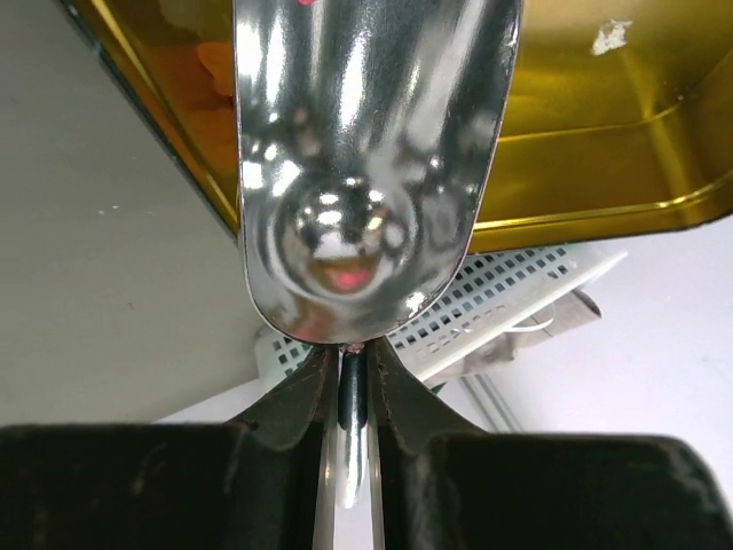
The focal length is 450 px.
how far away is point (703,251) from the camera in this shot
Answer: 42.1cm
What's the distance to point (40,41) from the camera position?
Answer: 11.2cm
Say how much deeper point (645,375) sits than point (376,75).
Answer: 39.9cm
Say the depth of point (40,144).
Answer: 13.5cm
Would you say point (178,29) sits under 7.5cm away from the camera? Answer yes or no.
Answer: No
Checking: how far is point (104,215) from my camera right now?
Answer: 17.5cm
